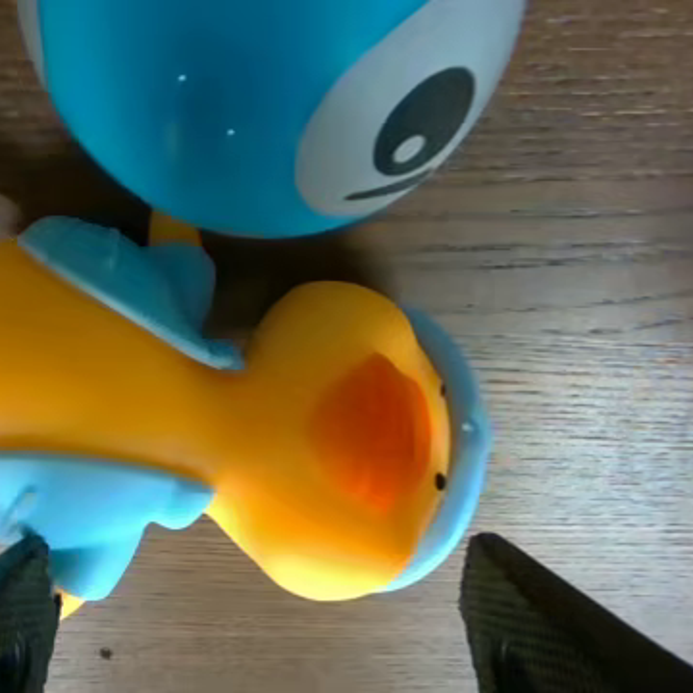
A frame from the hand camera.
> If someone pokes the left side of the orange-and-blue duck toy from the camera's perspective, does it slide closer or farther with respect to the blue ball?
Closer.
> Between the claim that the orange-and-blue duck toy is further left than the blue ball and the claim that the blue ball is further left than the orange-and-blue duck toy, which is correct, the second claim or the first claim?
The first claim.
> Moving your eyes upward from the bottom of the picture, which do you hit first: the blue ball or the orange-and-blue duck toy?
The orange-and-blue duck toy.
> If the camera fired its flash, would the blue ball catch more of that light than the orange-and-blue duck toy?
Yes.
